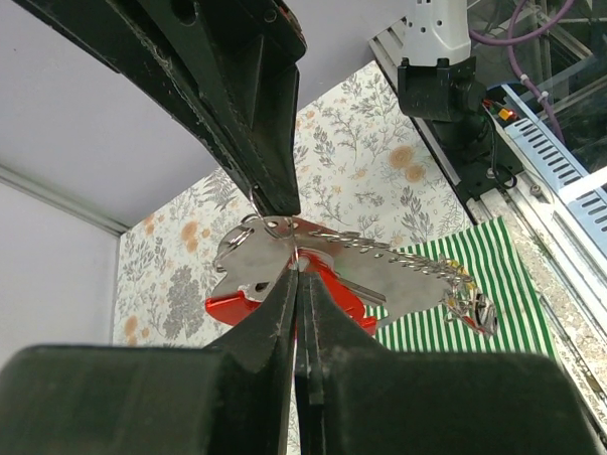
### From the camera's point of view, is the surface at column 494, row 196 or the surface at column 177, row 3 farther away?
surface at column 494, row 196

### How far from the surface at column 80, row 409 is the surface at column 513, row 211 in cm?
51.8

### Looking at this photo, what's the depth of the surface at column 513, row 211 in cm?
46.9

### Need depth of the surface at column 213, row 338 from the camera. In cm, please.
64.3

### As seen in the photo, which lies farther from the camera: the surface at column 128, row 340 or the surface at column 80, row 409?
surface at column 128, row 340

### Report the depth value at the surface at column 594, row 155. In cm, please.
44.4

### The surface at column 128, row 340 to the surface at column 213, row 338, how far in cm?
23.4

